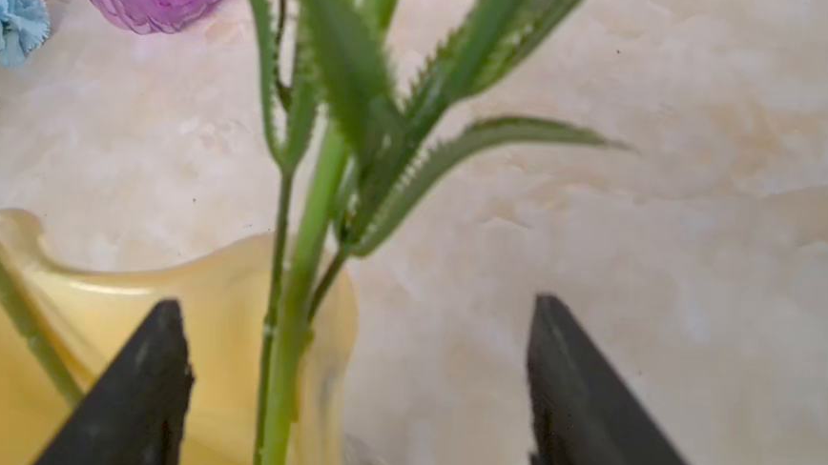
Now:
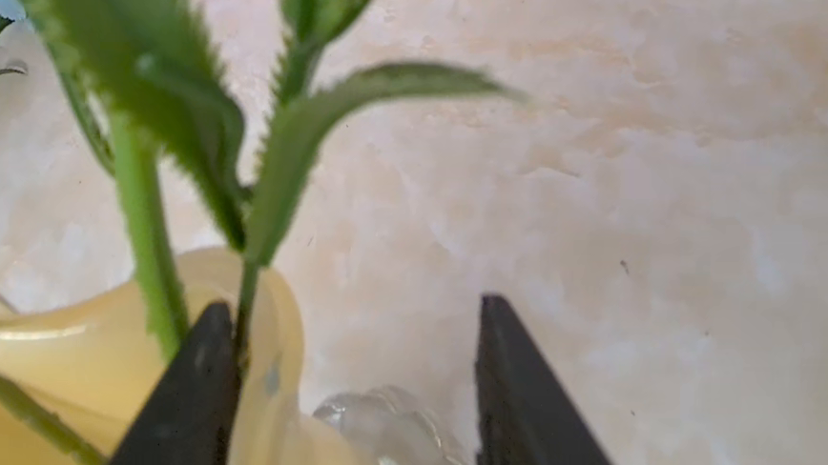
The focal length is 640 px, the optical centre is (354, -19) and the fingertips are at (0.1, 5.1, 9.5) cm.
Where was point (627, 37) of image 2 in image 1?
[574, 105]
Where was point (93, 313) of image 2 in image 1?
[178, 278]
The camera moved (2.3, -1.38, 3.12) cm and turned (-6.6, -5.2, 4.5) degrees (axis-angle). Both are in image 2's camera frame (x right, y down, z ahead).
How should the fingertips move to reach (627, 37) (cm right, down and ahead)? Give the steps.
Same point in image 1: (574, 105)
Lens distortion: small, but non-square pixels can throw off triangulation
Depth by eye ≈ 32.4 cm
Right of the camera ≈ 13.9 cm
Down from the camera ≈ 2.7 cm
Offset = (right, down, depth) − fingertips = (13.9, 2.7, 32.4) − (0.1, 5.1, 9.5) = (13.8, -2.4, 22.9) cm
Between the fingers? no
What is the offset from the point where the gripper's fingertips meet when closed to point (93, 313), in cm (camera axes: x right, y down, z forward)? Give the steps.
Same point in image 1: (178, 278)
Lens distortion: small
With the camera's turn undone = (178, 278) rotated by (6.6, 5.2, -4.5) degrees = (265, 198)
Disparity in x = 265 − 93 = 172 px
Pixels from centre = 265 − 354 = -89 px
Depth = (focal length × move right − pixels from centre × move ahead) ÷ disparity = (640 × 2.3 − (-89) × 3.12) ÷ 172 = (1472 − (-277.68)) ÷ 172 = 1749.68 ÷ 172 = 10.2 cm
Right of the camera ≈ -4.1 cm
Down from the camera ≈ 5.0 cm
Offset = (right, down, depth) − fingertips = (-4.1, 5.0, 10.2) − (0.1, 5.1, 9.5) = (-4.2, -0.1, 0.7) cm
Between the fingers? maybe
